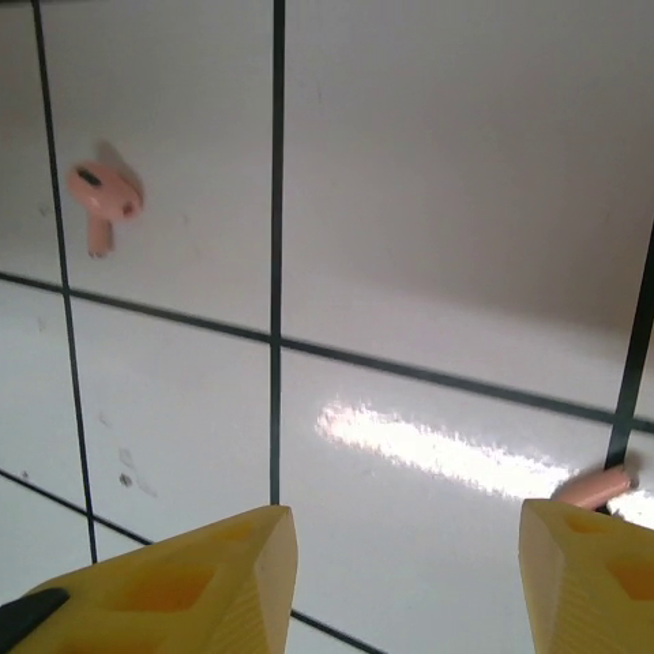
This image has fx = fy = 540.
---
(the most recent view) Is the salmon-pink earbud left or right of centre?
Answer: left
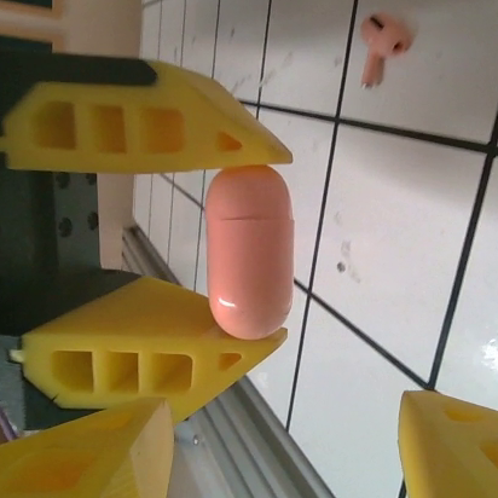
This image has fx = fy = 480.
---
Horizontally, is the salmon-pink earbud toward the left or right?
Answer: right
